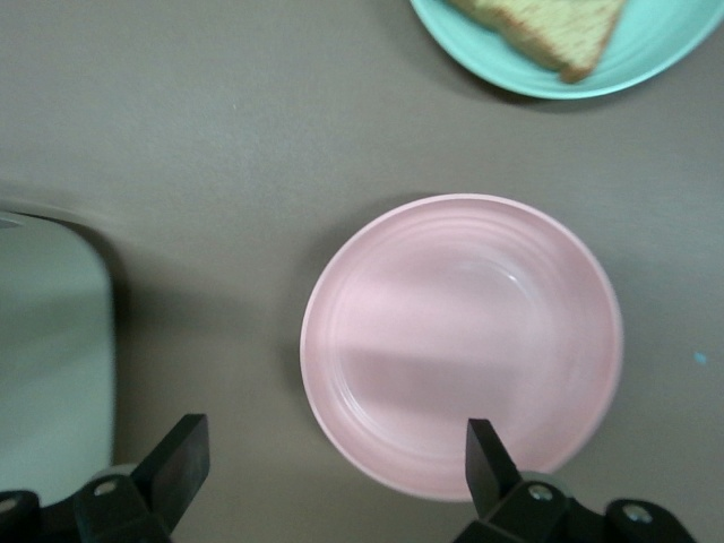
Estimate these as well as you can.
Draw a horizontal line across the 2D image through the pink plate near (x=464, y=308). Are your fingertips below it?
yes

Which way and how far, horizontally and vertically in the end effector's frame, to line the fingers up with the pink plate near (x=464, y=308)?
right: 76 millimetres, up: 30 millimetres

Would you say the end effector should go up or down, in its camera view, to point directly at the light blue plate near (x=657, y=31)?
up

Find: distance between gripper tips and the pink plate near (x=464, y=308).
153 millimetres

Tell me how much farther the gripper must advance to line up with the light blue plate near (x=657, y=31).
107 millimetres

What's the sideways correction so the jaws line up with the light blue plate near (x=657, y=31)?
right: 181 millimetres

